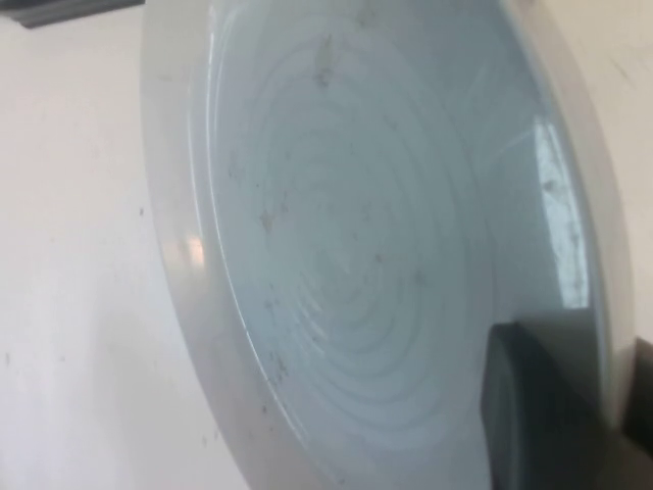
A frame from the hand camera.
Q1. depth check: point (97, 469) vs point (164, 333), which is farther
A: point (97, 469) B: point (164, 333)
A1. A

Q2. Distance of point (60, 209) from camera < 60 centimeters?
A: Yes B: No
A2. A

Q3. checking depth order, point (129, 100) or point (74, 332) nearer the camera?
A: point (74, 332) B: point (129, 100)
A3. B

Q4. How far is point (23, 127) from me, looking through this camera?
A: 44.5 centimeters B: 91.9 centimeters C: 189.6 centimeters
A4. A

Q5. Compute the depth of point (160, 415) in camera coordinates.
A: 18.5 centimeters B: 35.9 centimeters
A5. B

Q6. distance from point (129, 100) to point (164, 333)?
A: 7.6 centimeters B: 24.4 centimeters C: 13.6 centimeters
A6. C

